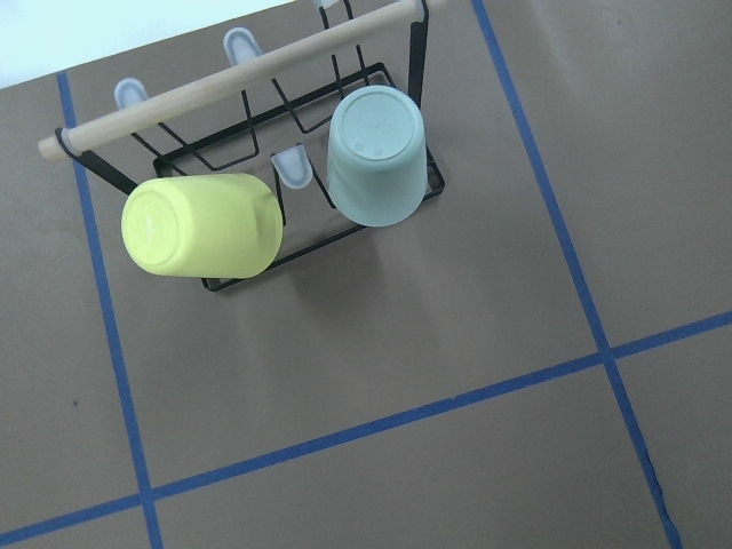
From the viewpoint of this photo, point (x=549, y=224) is 466 millimetres away.
Measured from the camera, the farther of point (x=138, y=25) and point (x=579, y=17) is point (x=138, y=25).
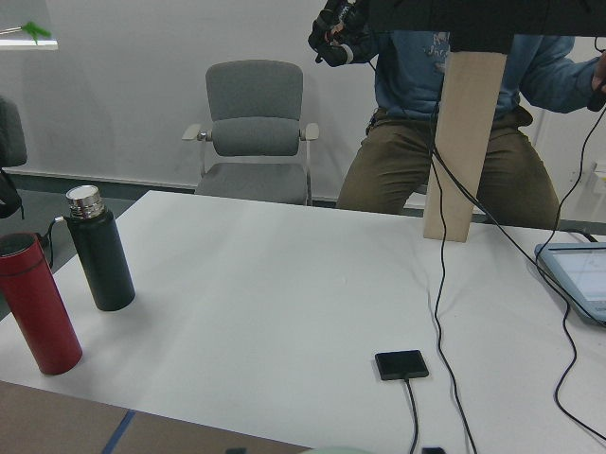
From the viewpoint of this photo, point (x=160, y=166) is 2580 millimetres away.
Measured from the camera, the farther of point (x=338, y=249) and point (x=53, y=155) is point (x=53, y=155).
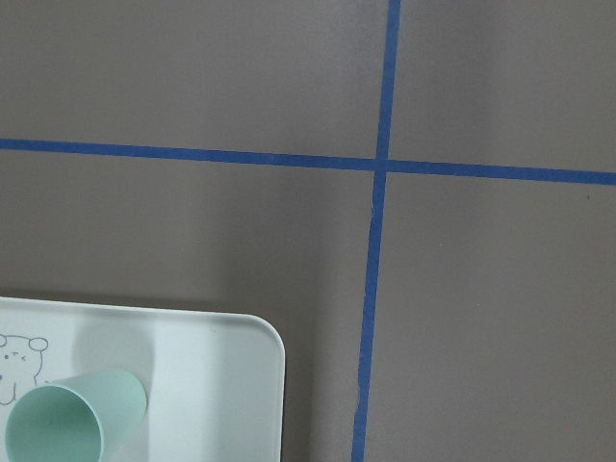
From the viewpoint of this photo, point (x=430, y=140) is 371 millimetres away.
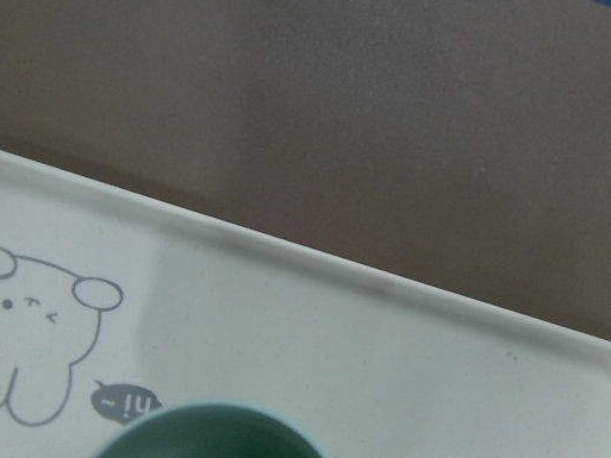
From the viewpoint of this photo, point (x=486, y=125) is 221 millimetres away.
